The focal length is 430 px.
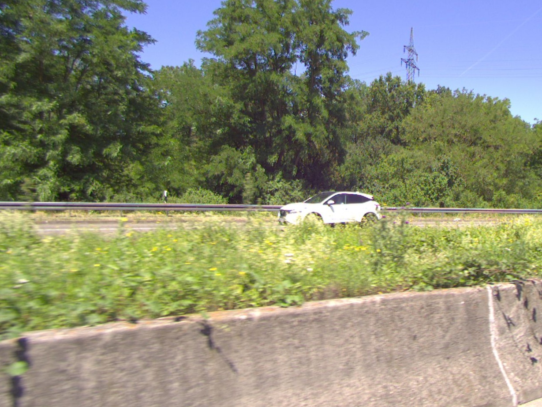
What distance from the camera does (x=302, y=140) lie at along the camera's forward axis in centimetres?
2686

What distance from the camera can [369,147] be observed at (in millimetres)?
64492

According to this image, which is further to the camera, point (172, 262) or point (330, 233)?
point (330, 233)

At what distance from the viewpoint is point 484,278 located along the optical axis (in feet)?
11.2

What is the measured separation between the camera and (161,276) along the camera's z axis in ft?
8.52

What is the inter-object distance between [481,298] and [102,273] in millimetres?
2782

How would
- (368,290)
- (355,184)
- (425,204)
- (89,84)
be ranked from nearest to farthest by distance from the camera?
(368,290) < (89,84) < (425,204) < (355,184)

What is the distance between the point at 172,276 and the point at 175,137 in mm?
24456

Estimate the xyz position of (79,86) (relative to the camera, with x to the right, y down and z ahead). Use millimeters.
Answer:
(-11280, -6724, 27653)

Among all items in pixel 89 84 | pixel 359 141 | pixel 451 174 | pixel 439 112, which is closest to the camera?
pixel 89 84

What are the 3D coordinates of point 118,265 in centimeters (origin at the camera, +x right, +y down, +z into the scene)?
(-103, 41, 316)

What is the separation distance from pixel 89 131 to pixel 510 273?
23.9m

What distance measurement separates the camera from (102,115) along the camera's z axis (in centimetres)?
2465

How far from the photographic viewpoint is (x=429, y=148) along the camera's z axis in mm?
37958

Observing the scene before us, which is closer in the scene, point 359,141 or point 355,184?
point 355,184

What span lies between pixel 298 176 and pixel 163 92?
1011cm

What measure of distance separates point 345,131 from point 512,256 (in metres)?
24.2

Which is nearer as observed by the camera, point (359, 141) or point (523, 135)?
point (523, 135)

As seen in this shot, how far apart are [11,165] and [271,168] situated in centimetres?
1332

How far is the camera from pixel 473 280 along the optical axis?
3265mm

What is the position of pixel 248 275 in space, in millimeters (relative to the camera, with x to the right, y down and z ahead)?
(-136, 449, 2877)

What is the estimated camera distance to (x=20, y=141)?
71.1 ft

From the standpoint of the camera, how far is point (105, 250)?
3.87m
